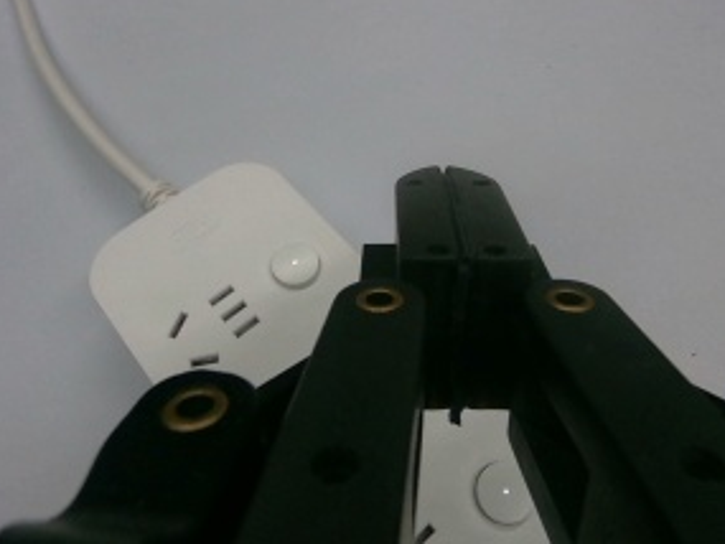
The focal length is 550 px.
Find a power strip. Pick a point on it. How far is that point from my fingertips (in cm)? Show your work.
Where the fingertips would meet: pixel (451, 249), depth ≈ 11.2 cm
Power strip: pixel (220, 275), depth ≈ 16.2 cm
Ahead = object depth − fingertip depth = 16.2 − 11.2 = 5.0 cm
Right of the fingertips ≈ -6.3 cm
Down from the fingertips ≈ 0.9 cm
Straight-line distance = √(ahead² + right² + down²) = √(5.0² + (-6.3)² + 0.9²) = 8.1 cm
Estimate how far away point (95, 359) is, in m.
0.181
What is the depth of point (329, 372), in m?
0.063
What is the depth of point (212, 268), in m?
0.163
